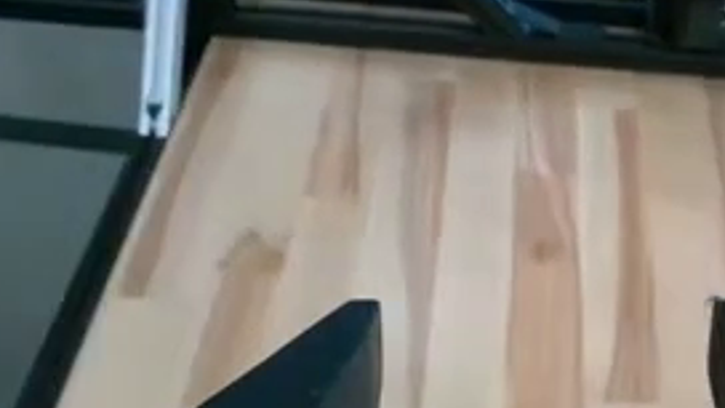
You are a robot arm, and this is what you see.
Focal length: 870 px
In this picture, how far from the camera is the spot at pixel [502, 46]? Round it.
64 centimeters

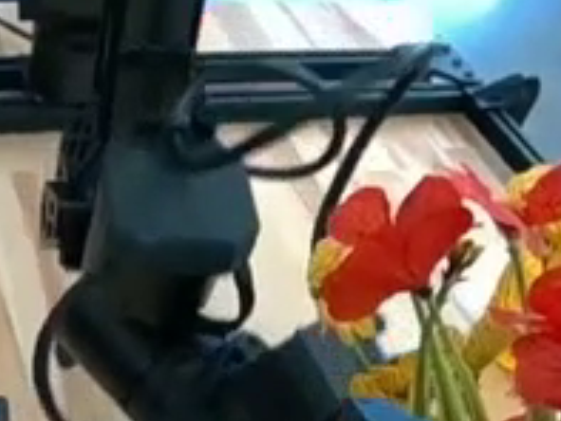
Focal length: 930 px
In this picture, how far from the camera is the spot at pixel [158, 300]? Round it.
37 centimeters

